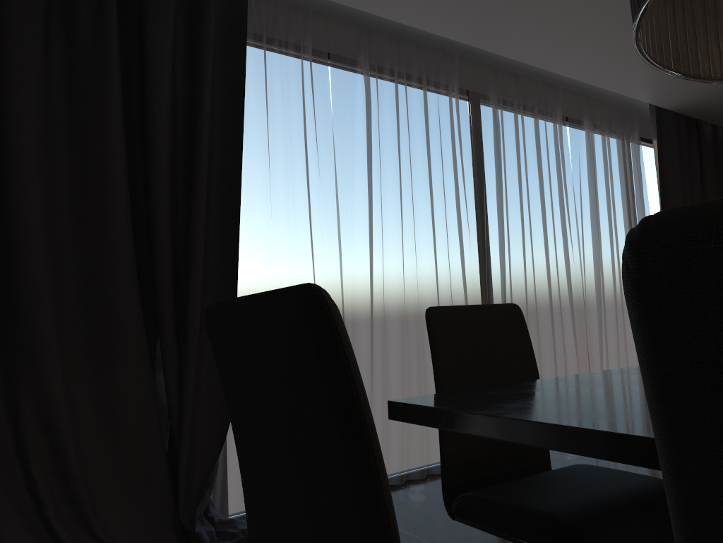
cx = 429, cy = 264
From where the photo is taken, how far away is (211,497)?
283 centimetres

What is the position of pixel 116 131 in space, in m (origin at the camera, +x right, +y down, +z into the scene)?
(-1.29, -0.55, 2.55)

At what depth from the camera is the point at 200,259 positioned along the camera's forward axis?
2740mm

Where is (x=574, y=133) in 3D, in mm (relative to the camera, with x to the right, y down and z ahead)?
(1161, -1052, 4983)

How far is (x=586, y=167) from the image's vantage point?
198 inches

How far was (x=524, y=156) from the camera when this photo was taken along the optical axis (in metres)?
4.54

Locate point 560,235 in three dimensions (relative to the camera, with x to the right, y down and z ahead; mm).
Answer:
(996, -224, 4715)

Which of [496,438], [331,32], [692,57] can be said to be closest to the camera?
[496,438]

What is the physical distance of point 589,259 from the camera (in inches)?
195

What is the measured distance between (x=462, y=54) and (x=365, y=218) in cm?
144

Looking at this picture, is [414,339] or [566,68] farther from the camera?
[566,68]

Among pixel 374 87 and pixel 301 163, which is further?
pixel 374 87

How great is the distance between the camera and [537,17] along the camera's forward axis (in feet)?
10.9

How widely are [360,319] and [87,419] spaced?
4.75 ft

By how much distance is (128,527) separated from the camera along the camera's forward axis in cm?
247

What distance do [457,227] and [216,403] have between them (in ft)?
6.14

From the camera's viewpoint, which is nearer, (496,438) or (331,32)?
(496,438)

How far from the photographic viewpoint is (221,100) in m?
2.95

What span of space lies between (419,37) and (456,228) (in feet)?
3.97

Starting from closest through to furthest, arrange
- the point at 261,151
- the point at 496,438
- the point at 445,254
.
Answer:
the point at 496,438
the point at 261,151
the point at 445,254

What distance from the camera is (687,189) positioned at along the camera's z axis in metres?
5.30

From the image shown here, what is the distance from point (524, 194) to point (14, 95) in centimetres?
314

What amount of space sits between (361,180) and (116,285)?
4.87 ft
